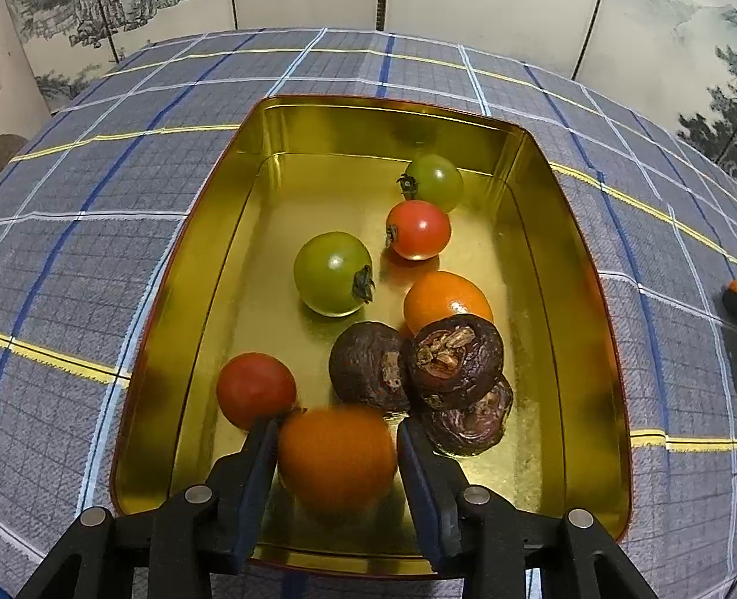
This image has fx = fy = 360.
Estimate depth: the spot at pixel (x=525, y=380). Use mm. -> 162 mm
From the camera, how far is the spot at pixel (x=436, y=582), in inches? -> 4 in
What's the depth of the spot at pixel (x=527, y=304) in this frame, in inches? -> 7 in
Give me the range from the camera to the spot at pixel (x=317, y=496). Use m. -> 0.09 m
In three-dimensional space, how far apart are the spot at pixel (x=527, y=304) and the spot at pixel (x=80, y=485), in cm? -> 25 cm
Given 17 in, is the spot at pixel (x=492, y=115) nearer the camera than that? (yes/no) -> yes
